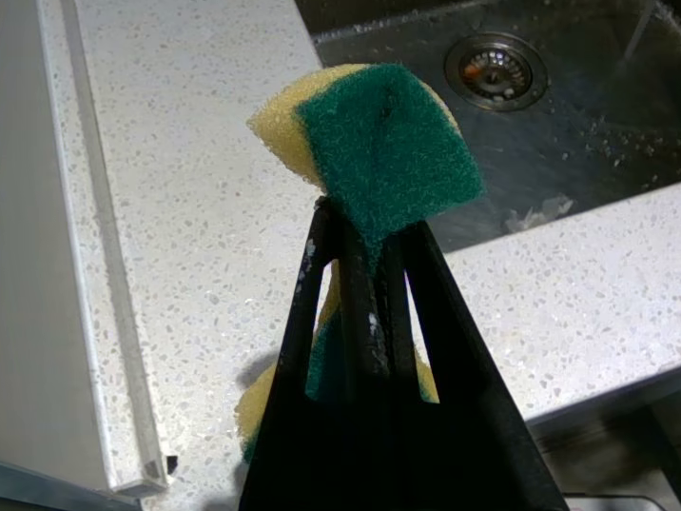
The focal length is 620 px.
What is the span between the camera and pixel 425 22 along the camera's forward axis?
0.709 metres

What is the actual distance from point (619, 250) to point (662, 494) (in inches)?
32.22

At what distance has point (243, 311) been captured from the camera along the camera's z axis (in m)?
0.321

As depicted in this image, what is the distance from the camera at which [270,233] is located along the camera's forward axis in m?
0.338

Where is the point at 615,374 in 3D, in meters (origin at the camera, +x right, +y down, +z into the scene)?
(0.136, 0.059, 0.316)

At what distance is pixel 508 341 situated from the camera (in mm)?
317

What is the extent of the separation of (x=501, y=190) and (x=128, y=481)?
47.2 cm

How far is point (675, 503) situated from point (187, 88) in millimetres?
989

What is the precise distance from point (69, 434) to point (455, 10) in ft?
2.131

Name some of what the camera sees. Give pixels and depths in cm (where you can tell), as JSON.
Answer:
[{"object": "speckled countertop", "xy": [197, 171], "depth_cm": 35.0}, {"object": "sink", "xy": [557, 126], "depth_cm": 65.8}, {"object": "yellow-and-green sponge", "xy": [382, 139]}]

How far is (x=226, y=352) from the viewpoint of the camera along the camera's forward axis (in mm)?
312

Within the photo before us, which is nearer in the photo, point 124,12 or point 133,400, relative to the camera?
point 133,400

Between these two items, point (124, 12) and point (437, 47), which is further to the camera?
point (437, 47)

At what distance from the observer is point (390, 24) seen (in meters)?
0.707

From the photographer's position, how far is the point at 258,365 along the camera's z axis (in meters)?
0.310

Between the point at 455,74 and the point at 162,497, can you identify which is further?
the point at 455,74

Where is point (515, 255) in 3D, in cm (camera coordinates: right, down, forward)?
(9.4, 0.0, 33.9)

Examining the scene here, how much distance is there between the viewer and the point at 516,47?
2.293ft
